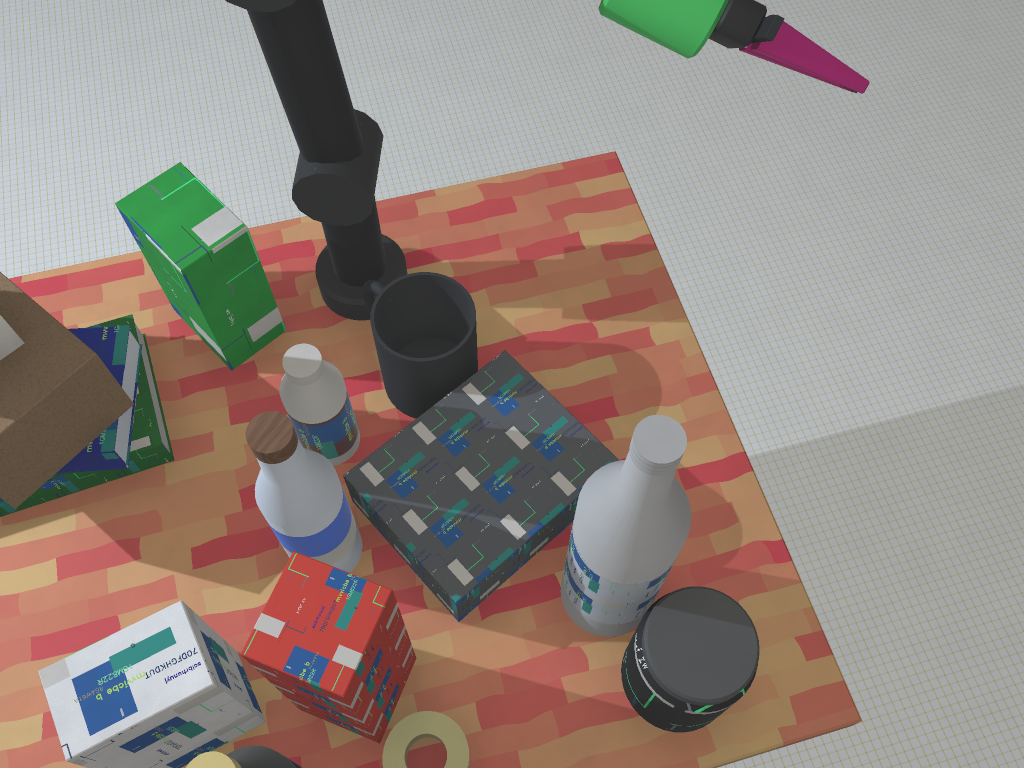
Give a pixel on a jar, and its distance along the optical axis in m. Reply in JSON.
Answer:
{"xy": [690, 659], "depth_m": 0.652}

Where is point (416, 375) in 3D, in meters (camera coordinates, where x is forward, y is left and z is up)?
(0.792, 0.080, 0.007)

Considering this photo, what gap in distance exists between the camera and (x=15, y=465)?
0.718m

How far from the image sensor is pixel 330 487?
67.6 centimetres

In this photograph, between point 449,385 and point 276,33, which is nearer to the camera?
point 276,33

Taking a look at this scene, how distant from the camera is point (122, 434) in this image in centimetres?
80.0

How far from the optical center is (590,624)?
75.6 cm

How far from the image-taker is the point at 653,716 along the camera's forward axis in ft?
2.342

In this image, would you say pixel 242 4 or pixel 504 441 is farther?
pixel 504 441

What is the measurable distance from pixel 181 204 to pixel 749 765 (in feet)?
3.627

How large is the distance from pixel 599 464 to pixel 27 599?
48.5 centimetres

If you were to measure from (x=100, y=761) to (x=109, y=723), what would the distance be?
4.3 cm

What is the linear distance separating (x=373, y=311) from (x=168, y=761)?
375 mm

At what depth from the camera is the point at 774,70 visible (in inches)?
80.07

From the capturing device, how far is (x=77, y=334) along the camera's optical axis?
82.4 centimetres

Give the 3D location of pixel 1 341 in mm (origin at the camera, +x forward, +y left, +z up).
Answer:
(702, 377, 31)

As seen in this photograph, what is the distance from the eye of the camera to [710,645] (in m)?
0.656

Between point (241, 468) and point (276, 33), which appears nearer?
point (276, 33)

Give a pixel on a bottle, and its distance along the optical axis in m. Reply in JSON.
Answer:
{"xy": [318, 404], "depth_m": 0.751}
